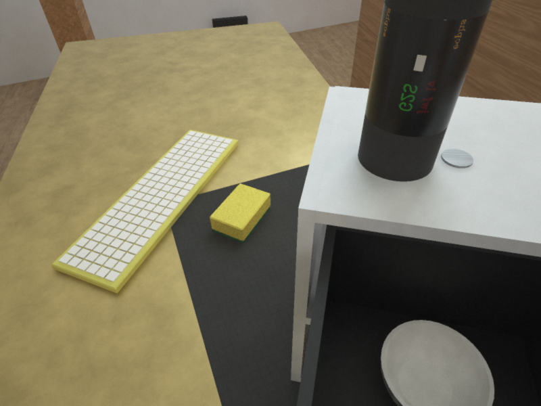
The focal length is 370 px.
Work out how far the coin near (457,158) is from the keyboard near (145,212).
54.1 centimetres

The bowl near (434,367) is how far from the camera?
31.5 centimetres

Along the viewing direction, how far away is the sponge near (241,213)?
64.0 centimetres

